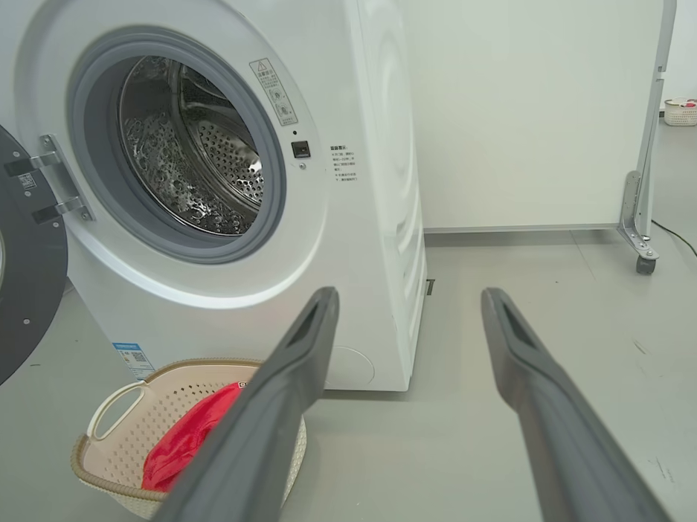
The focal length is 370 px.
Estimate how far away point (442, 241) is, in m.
1.20
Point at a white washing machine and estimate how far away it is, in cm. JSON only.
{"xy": [380, 146], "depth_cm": 47.6}
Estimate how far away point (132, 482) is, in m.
0.51
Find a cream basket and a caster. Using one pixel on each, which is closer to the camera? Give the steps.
Cream basket: at (112, 445), depth: about 50.5 cm
Caster: at (646, 266), depth: about 89.5 cm
Comparison: 50.5 < 89.5
Closer: cream basket
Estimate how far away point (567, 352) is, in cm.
70.9
